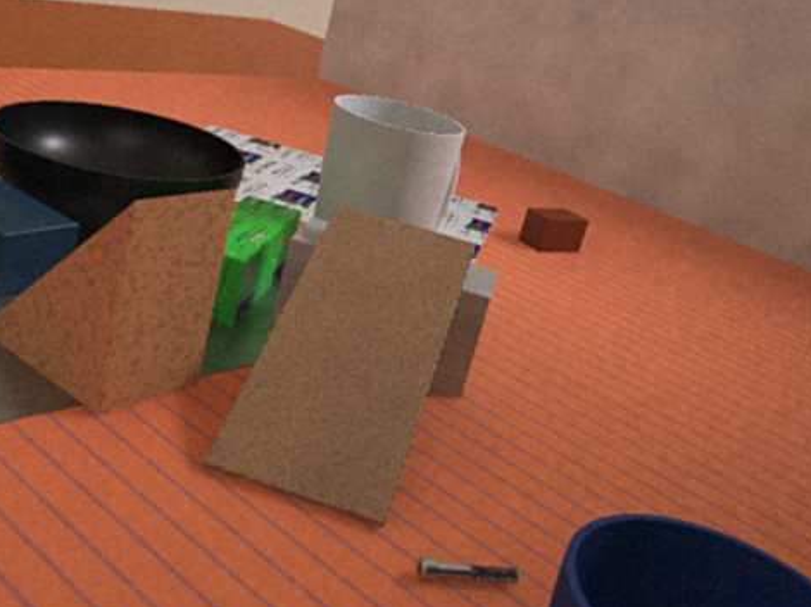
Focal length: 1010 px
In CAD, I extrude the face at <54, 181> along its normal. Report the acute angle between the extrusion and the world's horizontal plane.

11°

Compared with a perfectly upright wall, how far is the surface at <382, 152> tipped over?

2°

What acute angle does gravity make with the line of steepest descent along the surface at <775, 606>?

3°

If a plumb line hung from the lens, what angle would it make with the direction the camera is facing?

69°

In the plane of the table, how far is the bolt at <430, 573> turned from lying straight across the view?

14°

